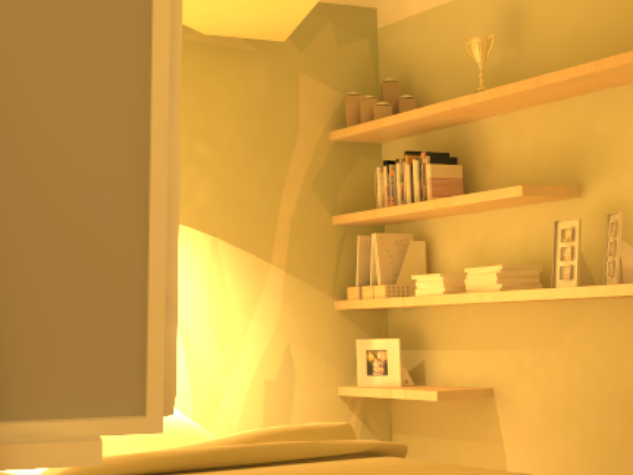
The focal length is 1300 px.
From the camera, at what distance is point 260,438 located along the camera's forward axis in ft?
14.6

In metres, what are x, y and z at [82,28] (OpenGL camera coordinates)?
(-0.27, 0.24, -1.48)

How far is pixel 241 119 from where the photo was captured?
234 inches

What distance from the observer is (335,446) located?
4.25m

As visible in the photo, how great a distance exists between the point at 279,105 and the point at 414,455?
1745 millimetres

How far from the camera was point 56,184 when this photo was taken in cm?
150

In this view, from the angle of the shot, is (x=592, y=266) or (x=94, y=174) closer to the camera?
(x=94, y=174)

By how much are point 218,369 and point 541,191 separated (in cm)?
166

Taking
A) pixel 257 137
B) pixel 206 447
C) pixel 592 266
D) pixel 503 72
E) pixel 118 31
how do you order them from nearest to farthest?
pixel 118 31
pixel 206 447
pixel 592 266
pixel 503 72
pixel 257 137

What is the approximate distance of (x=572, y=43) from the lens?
5.28 m

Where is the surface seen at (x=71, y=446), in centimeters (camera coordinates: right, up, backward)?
(-29, -24, -150)

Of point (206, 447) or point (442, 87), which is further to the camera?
point (442, 87)

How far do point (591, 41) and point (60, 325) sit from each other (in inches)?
158

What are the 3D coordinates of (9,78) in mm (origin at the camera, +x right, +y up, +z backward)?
(-350, 181, -1463)

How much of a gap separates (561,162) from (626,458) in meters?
1.18

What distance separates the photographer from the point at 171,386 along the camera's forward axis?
5.20 ft

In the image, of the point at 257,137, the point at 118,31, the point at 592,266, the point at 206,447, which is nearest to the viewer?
the point at 118,31

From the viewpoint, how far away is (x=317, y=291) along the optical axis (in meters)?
6.11

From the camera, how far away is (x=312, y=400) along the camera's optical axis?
19.8 ft

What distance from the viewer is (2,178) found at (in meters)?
1.48

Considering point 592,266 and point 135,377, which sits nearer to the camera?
point 135,377

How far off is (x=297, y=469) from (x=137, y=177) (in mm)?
2555

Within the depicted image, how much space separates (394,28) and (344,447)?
8.66 feet
